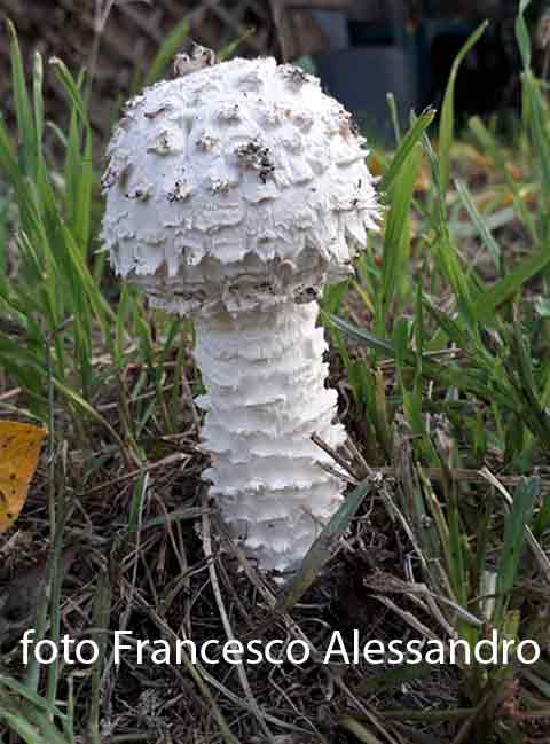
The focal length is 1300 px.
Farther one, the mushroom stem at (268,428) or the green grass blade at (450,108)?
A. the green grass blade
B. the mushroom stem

A

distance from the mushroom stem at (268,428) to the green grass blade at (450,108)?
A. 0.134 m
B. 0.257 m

A

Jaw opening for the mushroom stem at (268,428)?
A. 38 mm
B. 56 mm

A

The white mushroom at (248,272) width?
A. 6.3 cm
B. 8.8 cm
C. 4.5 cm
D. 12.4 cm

A

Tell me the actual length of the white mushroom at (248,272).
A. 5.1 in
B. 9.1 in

A

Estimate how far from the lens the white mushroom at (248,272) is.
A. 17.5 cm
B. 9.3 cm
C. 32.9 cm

C

